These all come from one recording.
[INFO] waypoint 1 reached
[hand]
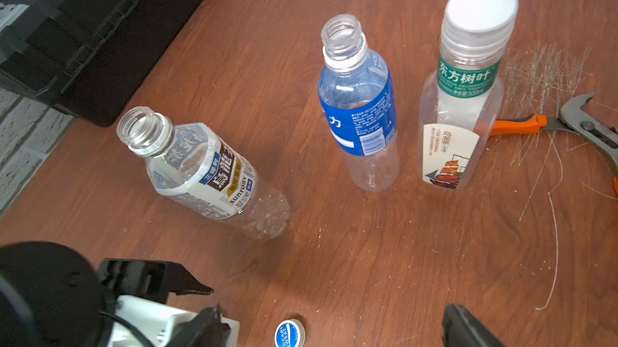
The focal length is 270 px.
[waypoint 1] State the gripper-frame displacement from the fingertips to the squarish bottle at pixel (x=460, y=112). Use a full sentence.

My fingers reach the squarish bottle at pixel (x=460, y=112) once I move 0.094 m right, 0.033 m up and 0.140 m forward.

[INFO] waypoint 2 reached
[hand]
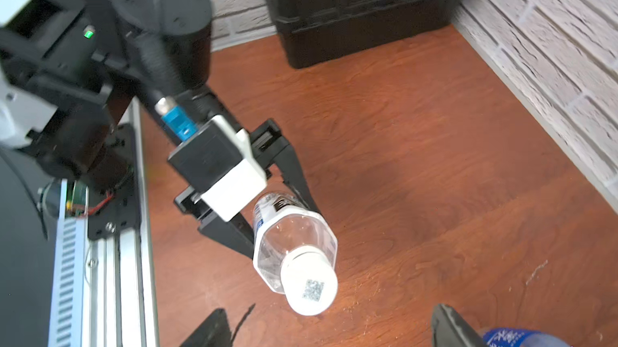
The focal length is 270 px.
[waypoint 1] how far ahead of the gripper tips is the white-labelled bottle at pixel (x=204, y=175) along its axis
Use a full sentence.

The gripper's remaining advance to be level with the white-labelled bottle at pixel (x=204, y=175) is 0.125 m.

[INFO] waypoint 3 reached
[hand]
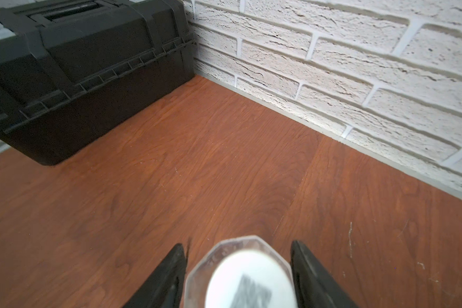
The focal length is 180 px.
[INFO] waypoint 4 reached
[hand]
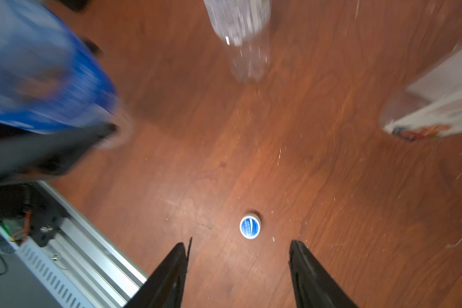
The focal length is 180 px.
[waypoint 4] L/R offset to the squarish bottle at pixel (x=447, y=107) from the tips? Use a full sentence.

The lateral shift required before the jaws line up with the squarish bottle at pixel (x=447, y=107) is 0.182 m right.

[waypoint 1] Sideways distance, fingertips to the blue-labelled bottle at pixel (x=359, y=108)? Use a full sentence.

The left/right gap between the gripper fingers and the blue-labelled bottle at pixel (x=359, y=108) measures 0.017 m right.

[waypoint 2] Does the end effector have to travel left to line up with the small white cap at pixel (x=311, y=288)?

Yes

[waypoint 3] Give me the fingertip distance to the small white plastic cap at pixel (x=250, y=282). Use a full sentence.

The small white plastic cap at pixel (x=250, y=282) is located 0.025 m from the end effector's fingertips.

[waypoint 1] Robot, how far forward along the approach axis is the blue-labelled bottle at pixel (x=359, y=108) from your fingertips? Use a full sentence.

Projected onto the approach axis, the distance from the fingertips to the blue-labelled bottle at pixel (x=359, y=108) comes to 0.137 m.

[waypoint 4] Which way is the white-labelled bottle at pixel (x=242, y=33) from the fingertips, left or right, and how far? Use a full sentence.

The sideways correction needed to align the end effector with the white-labelled bottle at pixel (x=242, y=33) is 0.001 m right.

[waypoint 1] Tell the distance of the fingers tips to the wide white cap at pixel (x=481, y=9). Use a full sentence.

The gap from the gripper tips to the wide white cap at pixel (x=481, y=9) is around 0.177 m.

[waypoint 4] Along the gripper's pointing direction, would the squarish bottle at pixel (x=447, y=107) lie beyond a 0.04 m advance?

Yes

